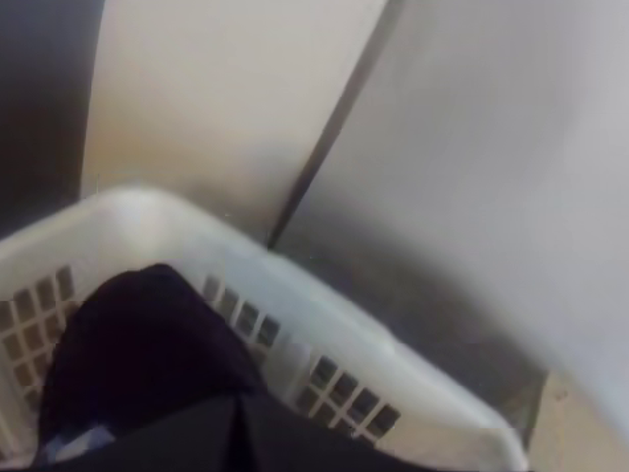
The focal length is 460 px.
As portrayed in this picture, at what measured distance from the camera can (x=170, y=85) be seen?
2.579 ft

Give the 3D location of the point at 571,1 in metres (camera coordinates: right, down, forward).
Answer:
(0.286, -0.255, 0.389)

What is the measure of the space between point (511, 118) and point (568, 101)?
0.243ft

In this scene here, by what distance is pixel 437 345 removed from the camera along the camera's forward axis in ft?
2.120

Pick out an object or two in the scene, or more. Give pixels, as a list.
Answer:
- black cloth (143, 342)

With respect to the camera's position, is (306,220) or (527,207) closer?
(527,207)

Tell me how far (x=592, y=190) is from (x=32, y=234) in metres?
0.557

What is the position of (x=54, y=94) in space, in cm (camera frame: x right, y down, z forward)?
(-53.3, -31.7, 82.6)

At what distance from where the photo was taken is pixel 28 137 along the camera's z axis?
82.5 centimetres

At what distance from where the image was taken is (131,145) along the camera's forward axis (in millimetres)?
917

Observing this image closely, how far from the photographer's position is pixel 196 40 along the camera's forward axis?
0.713m

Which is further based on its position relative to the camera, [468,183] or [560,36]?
[468,183]

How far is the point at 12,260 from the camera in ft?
0.923

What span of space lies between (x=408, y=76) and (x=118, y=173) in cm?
71.9

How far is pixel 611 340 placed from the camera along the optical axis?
1.607 feet

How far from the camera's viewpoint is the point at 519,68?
455 mm

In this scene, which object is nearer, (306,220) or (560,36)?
(560,36)

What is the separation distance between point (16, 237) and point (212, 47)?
0.523 m
